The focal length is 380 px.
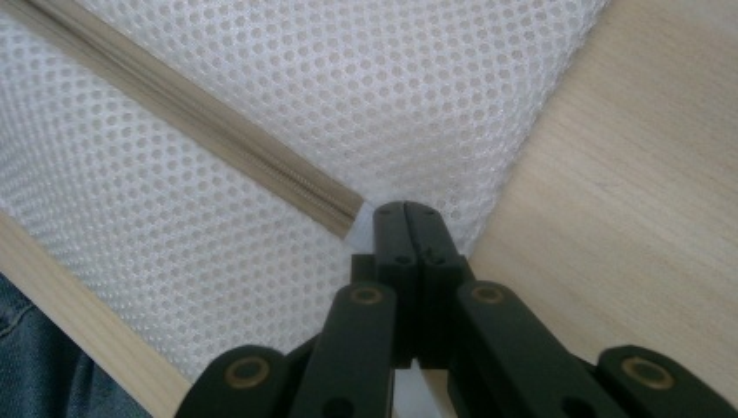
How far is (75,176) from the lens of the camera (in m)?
0.126

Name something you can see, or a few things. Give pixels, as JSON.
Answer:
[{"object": "mesh bag", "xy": [348, 79]}]

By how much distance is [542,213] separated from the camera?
10.7 centimetres

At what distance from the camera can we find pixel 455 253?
76 mm

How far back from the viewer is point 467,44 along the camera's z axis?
10.3 centimetres

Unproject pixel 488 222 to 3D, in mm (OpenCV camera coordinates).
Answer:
(35, 4, 110)

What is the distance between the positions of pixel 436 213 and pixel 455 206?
0.96 inches

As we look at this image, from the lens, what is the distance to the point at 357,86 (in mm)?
110

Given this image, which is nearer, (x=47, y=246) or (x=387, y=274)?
(x=387, y=274)

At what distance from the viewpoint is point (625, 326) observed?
4.07 inches

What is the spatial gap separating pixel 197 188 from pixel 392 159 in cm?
5.3

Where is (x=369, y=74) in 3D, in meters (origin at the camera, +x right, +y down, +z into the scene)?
(0.000, -0.039, 0.110)

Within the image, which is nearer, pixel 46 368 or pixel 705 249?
pixel 705 249

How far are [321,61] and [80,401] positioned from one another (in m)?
0.205

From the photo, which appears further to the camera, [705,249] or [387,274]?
[705,249]

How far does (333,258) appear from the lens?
9.5 cm

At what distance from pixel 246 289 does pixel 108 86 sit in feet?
0.288

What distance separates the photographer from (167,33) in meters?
0.121
